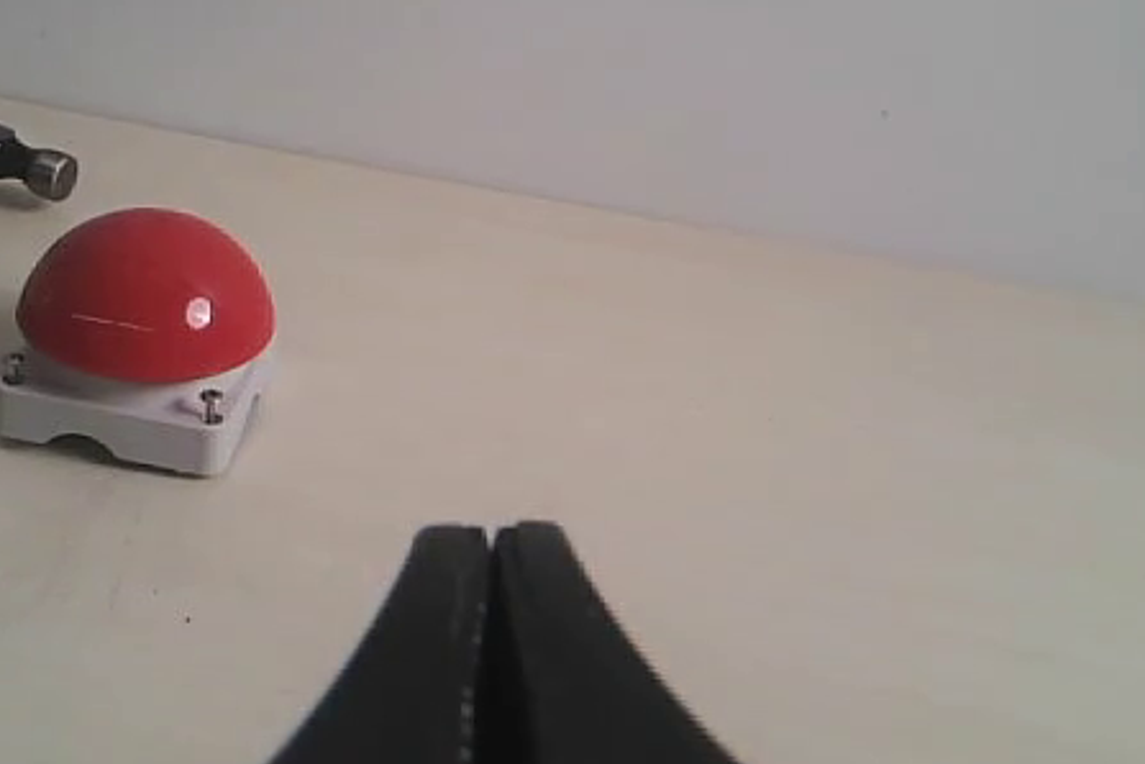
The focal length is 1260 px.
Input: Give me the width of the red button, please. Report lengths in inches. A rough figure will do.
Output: 3 inches
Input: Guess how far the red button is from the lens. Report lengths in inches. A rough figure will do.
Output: 17 inches
